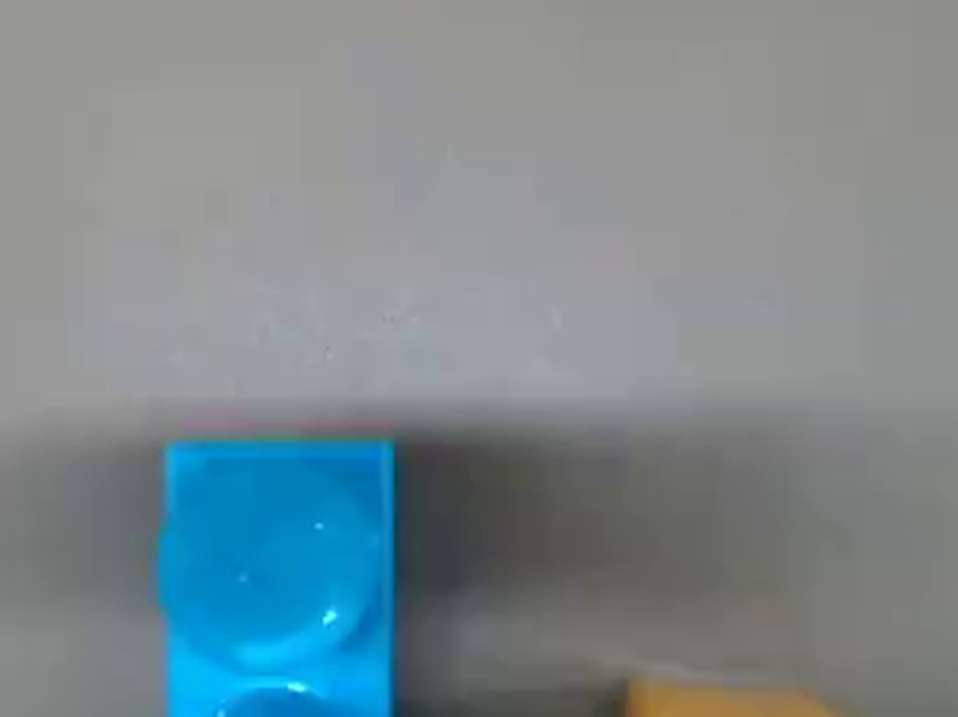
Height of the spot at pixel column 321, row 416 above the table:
0.0 cm
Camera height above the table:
19.0 cm
